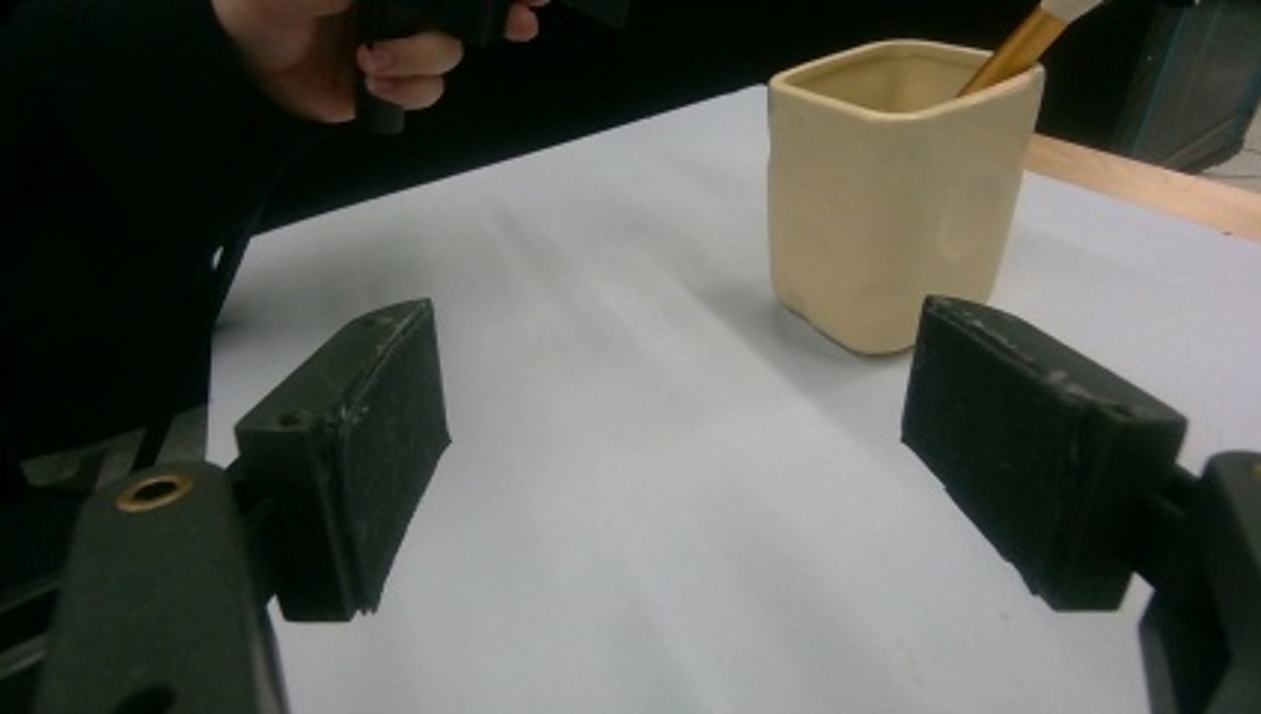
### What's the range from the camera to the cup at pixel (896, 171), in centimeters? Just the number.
23.0

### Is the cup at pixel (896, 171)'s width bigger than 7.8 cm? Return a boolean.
True

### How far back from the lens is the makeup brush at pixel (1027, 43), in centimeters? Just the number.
23.4

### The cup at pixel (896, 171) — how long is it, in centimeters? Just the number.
14.0

